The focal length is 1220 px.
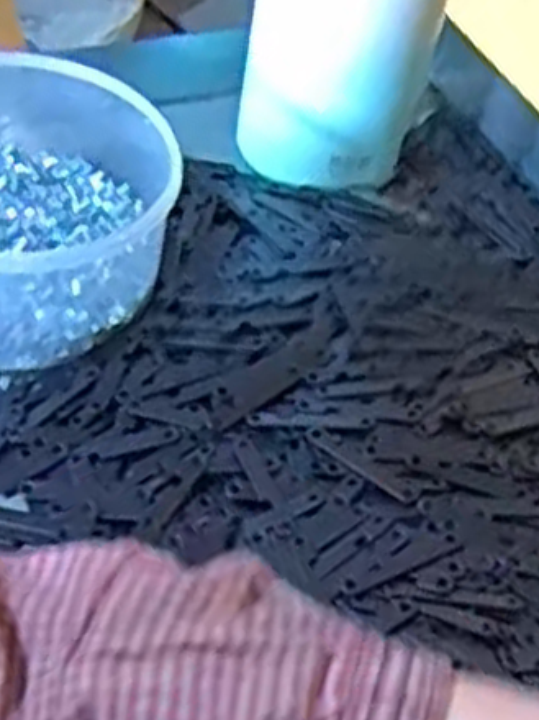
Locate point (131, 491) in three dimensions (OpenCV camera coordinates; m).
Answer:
(-0.054, 0.052, 0.475)

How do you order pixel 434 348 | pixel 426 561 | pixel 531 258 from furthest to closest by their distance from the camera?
pixel 531 258 > pixel 434 348 > pixel 426 561

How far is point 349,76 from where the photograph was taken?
611 millimetres

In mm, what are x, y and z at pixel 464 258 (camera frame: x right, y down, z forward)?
(93, -48, 605)

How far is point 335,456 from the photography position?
492 mm

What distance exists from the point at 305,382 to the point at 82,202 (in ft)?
0.483

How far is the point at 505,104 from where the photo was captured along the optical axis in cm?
69.7

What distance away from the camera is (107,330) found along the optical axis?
54.1cm

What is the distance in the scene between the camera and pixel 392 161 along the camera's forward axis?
0.644 metres

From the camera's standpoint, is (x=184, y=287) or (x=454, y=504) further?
(x=184, y=287)

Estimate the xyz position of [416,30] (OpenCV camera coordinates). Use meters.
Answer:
(0.068, -0.152, 0.597)

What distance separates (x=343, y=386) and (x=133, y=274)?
0.344ft

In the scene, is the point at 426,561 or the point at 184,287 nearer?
the point at 426,561

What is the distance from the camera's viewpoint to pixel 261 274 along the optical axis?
22.67 inches

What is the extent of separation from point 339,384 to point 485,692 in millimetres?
232

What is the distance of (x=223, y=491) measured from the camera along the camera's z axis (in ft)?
1.563

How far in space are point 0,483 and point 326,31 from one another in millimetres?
272

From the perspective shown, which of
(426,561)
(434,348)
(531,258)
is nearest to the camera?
(426,561)

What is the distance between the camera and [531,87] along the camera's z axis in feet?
5.931

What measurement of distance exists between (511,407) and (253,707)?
0.268m

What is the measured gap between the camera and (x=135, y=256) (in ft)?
1.761

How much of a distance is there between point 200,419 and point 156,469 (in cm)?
3.2

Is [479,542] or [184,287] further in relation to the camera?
[184,287]
